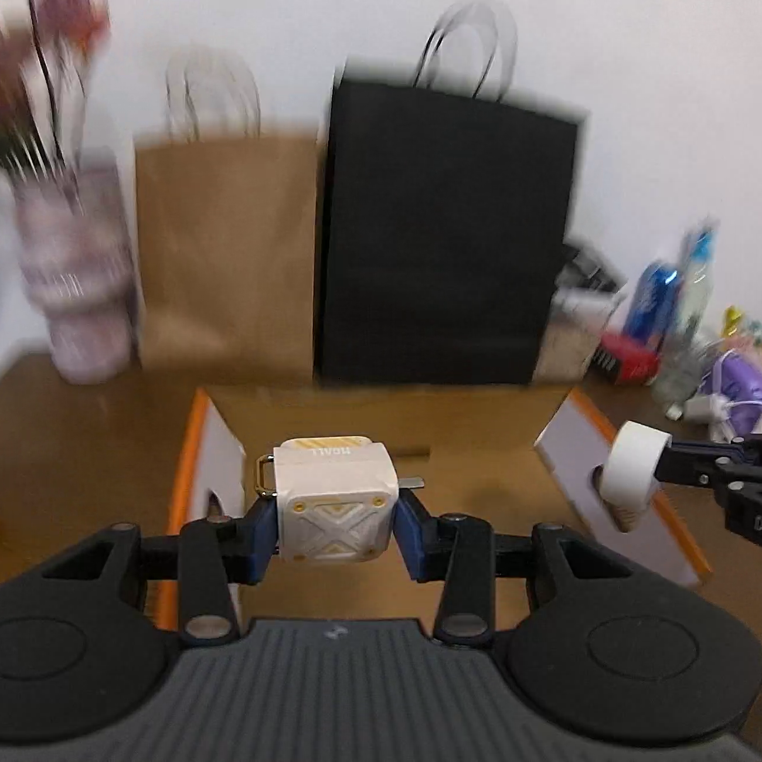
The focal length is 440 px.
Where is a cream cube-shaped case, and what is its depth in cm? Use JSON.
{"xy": [333, 504], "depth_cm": 13.6}
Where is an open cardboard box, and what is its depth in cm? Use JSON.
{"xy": [564, 404], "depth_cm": 37.4}
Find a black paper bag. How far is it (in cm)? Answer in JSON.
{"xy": [446, 234], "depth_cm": 40.4}
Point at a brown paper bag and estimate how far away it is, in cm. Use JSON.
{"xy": [224, 246], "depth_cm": 43.5}
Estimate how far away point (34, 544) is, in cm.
26.5
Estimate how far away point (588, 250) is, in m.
0.503
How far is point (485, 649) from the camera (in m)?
0.056
